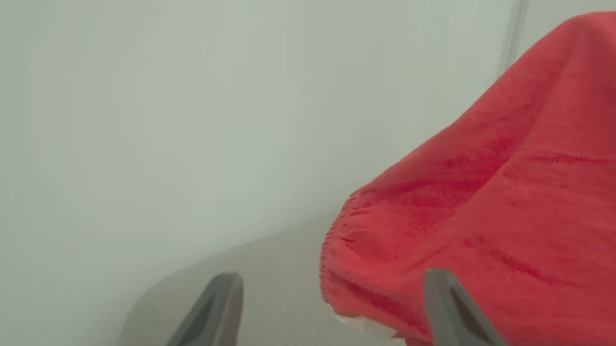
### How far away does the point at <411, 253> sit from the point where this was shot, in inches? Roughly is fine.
8 inches

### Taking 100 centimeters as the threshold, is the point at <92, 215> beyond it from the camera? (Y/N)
N

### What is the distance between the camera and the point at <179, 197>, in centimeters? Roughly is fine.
76 centimeters

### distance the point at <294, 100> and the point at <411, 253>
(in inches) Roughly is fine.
28 inches

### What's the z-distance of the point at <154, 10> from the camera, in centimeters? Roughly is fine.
65 centimeters

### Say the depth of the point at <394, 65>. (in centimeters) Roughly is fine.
110 centimeters

